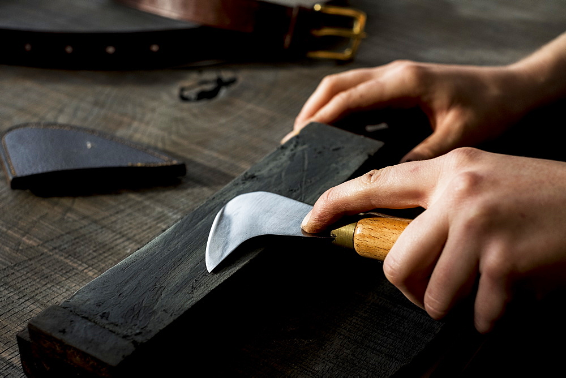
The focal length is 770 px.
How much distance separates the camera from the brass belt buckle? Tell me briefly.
The depth is 0.635 m.
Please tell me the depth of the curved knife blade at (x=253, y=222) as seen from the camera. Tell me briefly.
0.386 m from the camera.
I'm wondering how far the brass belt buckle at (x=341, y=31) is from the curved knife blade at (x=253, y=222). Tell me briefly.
It comes to 0.296 m.
